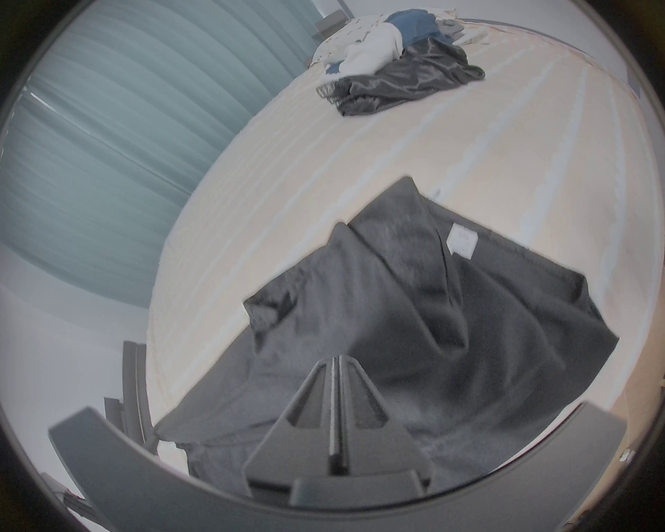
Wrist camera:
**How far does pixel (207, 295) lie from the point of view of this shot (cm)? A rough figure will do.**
About 31 centimetres.

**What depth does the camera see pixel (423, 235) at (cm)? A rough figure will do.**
It's roughly 13 centimetres from the lens.

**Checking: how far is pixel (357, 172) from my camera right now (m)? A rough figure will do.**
About 0.20 metres.

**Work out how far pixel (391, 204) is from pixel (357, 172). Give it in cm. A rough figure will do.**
Estimated: 8 centimetres.

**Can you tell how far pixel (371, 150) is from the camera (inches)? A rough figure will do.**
8 inches from the camera.

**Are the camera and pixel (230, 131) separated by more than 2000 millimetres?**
No.

